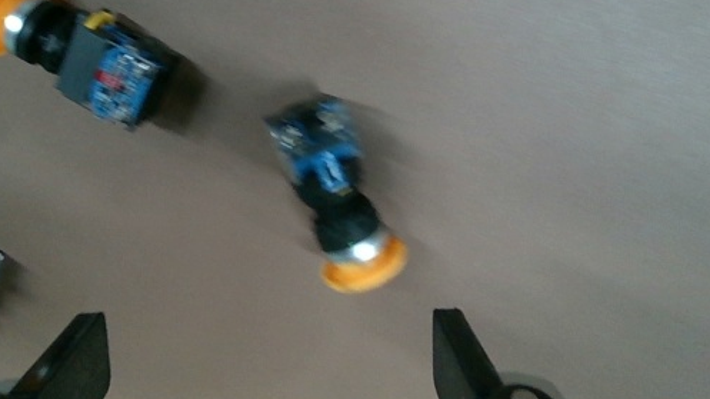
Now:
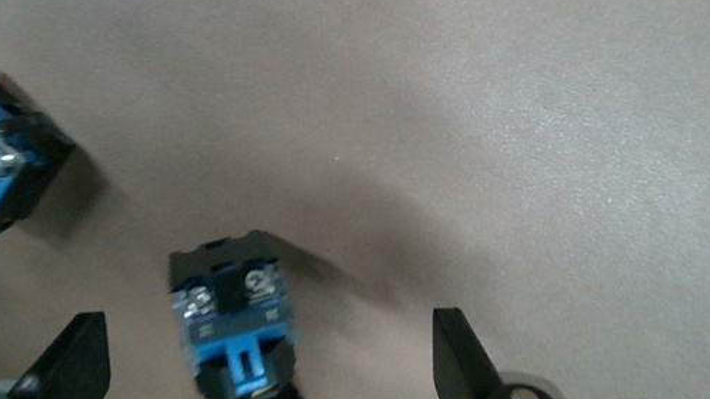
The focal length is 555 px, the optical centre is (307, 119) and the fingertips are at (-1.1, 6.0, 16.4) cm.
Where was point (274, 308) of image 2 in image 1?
[345, 136]
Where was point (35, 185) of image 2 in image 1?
[162, 85]
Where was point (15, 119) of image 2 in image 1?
[138, 42]
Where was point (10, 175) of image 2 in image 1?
[147, 77]
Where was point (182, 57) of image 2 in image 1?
out of view
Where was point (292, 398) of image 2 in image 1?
[365, 199]
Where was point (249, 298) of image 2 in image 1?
[327, 131]
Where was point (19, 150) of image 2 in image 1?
[149, 60]
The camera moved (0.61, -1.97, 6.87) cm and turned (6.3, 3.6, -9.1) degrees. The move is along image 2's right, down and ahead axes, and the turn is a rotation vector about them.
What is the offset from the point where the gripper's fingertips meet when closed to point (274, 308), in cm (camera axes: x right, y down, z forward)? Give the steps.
In image 1: (345, 136)
Lens distortion: small
Without the rotation = (345, 136) rotated by (-6.3, -3.6, 9.1) degrees = (302, 200)
Shift in y = 200 − 308 = -108 px
Pixels from centre = 200 − 119 = 81 px
Depth = (focal length × move down − pixels from centre × move ahead) / shift = (555 × (-1.97) − 81 × 6.87) / (-108) = (-1093.35 − 556.47) / (-108) = -1649.82 / (-108) = 15.3 cm
Right of the camera = (x − centre x) × depth / focal length = (274 − 307) × 15.3 / 555 = -0.9 cm
Down from the camera = (y − centre y) × depth / focal length = (308 − 119) × 15.3 / 555 = 5.2 cm
From the fingertips = (right, down, depth) − fingertips = (-0.9, 5.2, 15.3) − (-1.1, 6.0, 16.4) = (0.2, -0.8, -1.1) cm
Would closing now pinch that exact spot? yes
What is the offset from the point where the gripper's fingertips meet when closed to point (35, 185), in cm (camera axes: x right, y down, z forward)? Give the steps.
In image 1: (162, 85)
Lens distortion: small
Without the rotation = (162, 85) rotated by (-6.3, -3.6, 9.1) degrees = (127, 120)
Shift in x = 127 − 35 = 92 px
Pixels from centre = 127 − 307 = -180 px
Depth = (focal length × move right − pixels from centre × move ahead) / shift = (555 × 0.61 − (-180) × 6.87) / 92 = (338.55 − (-1236.6)) / 92 = 1575.15 / 92 = 17.1 cm
Right of the camera = (x − centre x) × depth / focal length = (35 − 307) × 17.1 / 555 = -8.4 cm
Down from the camera = (y − centre y) × depth / focal length = (185 − 119) × 17.1 / 555 = 2.0 cm
From the fingertips = (right, down, depth) − fingertips = (-8.4, 2.0, 17.1) − (-1.1, 6.0, 16.4) = (-7.3, -4.0, 0.7) cm
Would closing now pinch that exact spot? no
